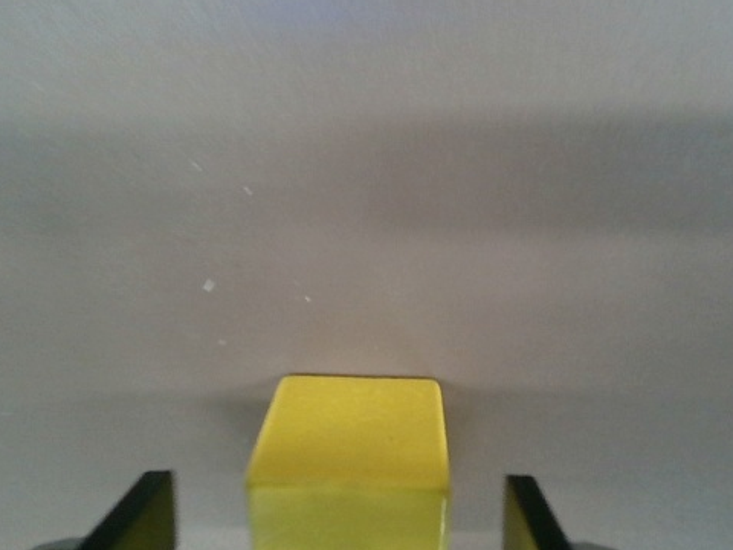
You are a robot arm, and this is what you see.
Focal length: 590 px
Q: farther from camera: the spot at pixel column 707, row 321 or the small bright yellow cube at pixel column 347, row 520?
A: spot at pixel column 707, row 321
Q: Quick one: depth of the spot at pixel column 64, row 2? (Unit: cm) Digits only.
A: 15.0
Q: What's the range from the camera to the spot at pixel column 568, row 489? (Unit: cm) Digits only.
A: 19.3
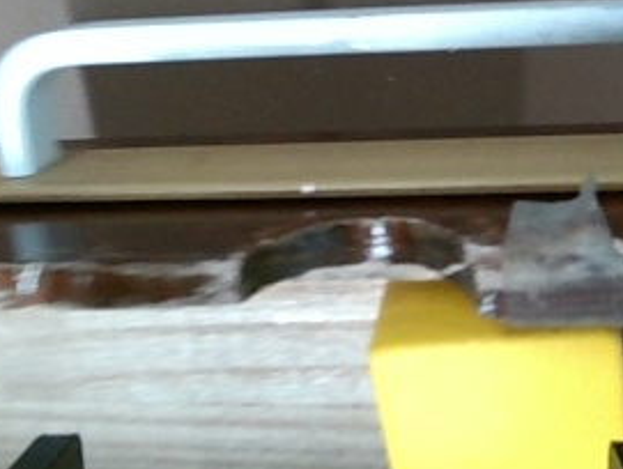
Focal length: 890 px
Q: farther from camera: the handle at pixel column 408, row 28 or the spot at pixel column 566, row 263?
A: handle at pixel column 408, row 28
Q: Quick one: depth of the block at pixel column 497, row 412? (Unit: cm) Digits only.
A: 18.7
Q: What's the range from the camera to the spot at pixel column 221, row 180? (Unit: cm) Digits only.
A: 18.4
